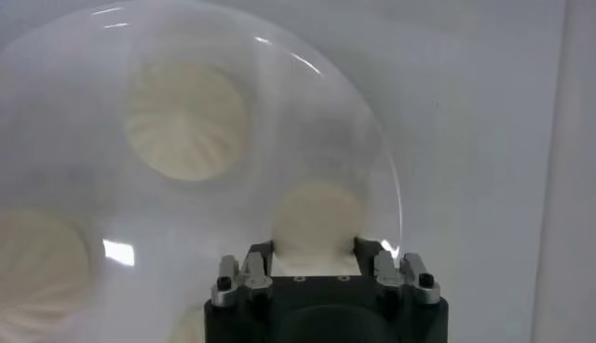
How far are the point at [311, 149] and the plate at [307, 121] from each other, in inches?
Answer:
0.9 in
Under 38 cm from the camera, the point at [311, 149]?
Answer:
yes
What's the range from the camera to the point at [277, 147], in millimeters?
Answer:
239 mm
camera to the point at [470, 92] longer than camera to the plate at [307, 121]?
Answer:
yes
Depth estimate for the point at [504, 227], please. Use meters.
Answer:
0.308 m
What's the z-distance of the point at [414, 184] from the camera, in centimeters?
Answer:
27.8 cm
